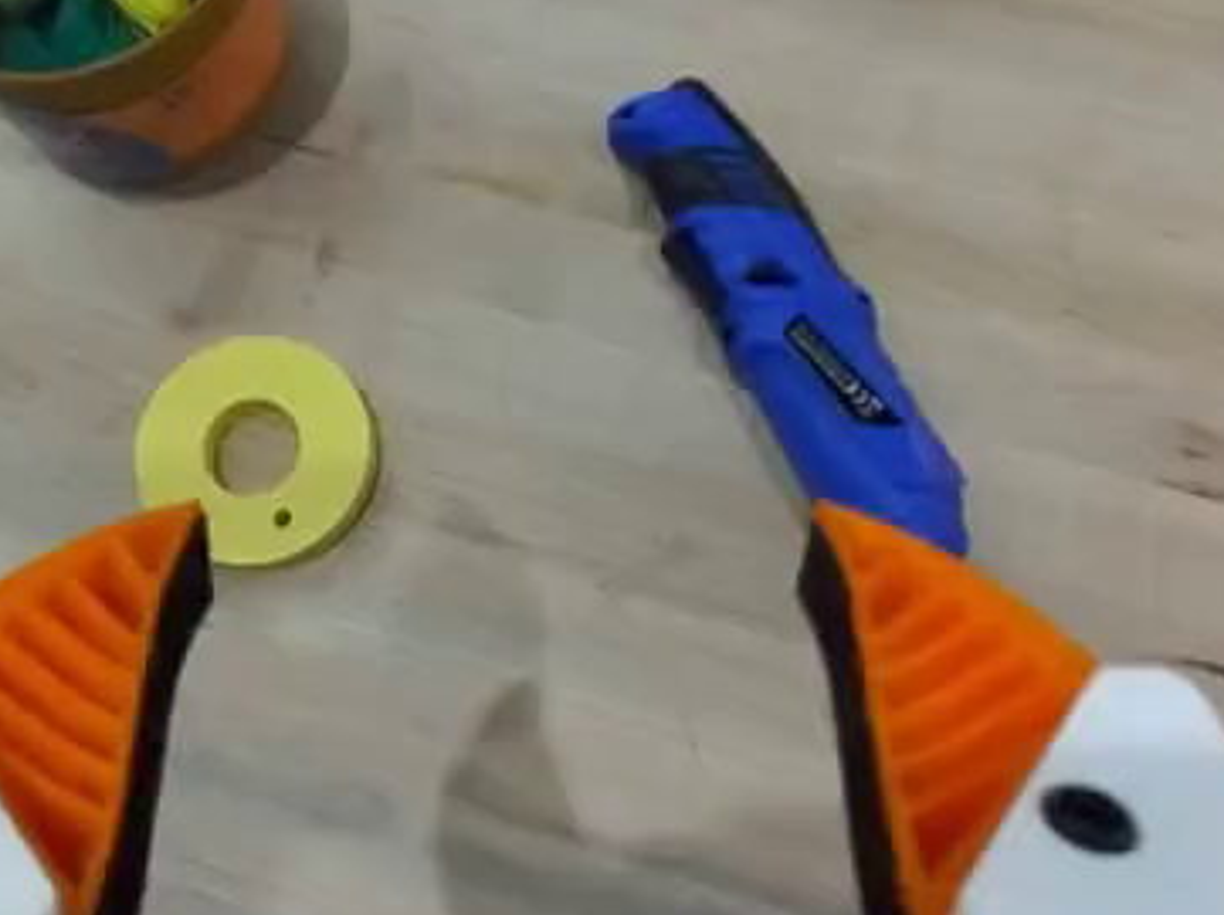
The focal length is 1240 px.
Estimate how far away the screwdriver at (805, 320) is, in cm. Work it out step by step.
Actual size ≈ 5.4 cm
Opposite edges: (730, 365), (862, 288)
Apparent size = √((862 - 730)² + (365 - 288)²) = 153 px
Depth = focal length · actual size / apparent size = 1240 · 5.4 / 153 = 43.8 cm
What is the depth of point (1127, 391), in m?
0.45
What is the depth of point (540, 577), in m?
0.46
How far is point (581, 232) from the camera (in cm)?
48.8
